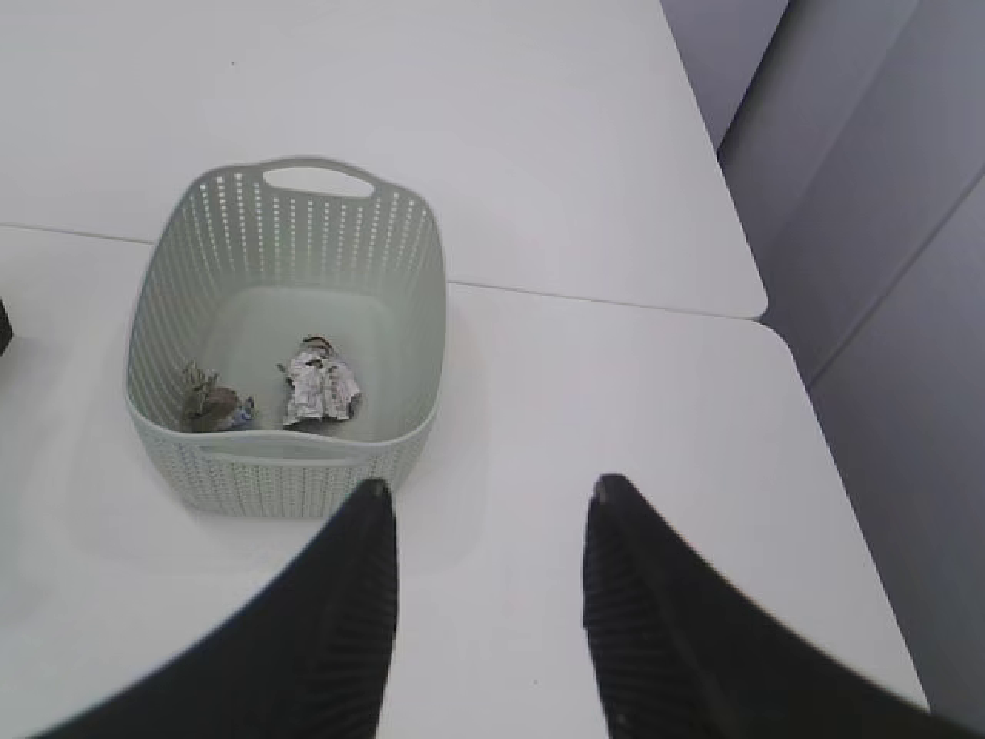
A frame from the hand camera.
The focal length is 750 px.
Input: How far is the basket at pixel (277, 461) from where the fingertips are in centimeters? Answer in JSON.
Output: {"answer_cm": 26.0}
